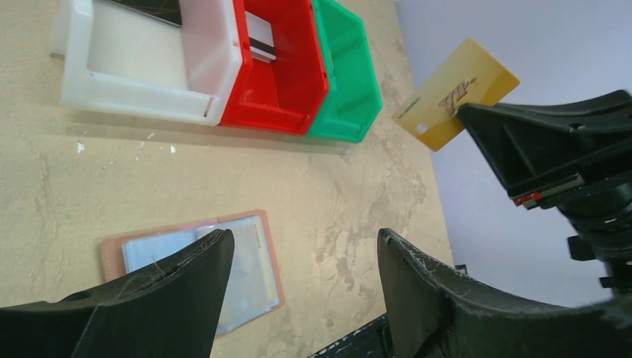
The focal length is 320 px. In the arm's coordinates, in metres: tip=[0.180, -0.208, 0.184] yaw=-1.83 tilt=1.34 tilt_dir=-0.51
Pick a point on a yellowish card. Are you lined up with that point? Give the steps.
Yellowish card: pixel (470, 80)
Where the gripper would land if lowered vertically: (152, 270)
Gap right in the image ≈ 0.115 m
Gap up in the image ≈ 0.130 m
Image right, in the arm's axes = (cos(yaw), sin(yaw)) = (cos(-1.83), sin(-1.83)) = (-0.256, -0.967)
Image up, in the arm's axes = (-sin(yaw), cos(yaw)) = (0.967, -0.256)
Move = gap right × image right + gap up × image up = 0.115 × (-0.256, -0.967) + 0.130 × (0.967, -0.256) = (0.096, -0.144) m
Goal = tip + move = (0.180, -0.208) + (0.096, -0.144) = (0.276, -0.352) m
Length of the move = √(0.096² + (-0.144)²) = 0.173 m
Lined up (within 0.02 m)? 0.173 ≥ 0.02, so no
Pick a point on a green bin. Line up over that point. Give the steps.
Green bin: pixel (352, 104)
Where the gripper would land if lowered vertically: (152, 270)
Gap right in the image ≈ 0.221 m
Gap up in the image ≈ 0.261 m
Image right, in the arm's axes = (cos(yaw), sin(yaw)) = (cos(-1.83), sin(-1.83)) = (-0.256, -0.967)
Image up, in the arm's axes = (-sin(yaw), cos(yaw)) = (0.967, -0.256)
Move = gap right × image right + gap up × image up = 0.221 × (-0.256, -0.967) + 0.261 × (0.967, -0.256) = (0.196, -0.281) m
Goal = tip + move = (0.180, -0.208) + (0.196, -0.281) = (0.376, -0.489) m
Length of the move = √(0.196² + (-0.281)²) = 0.343 m
Lined up before moving (within 0.02 m)? 0.343 ≥ 0.02, so no
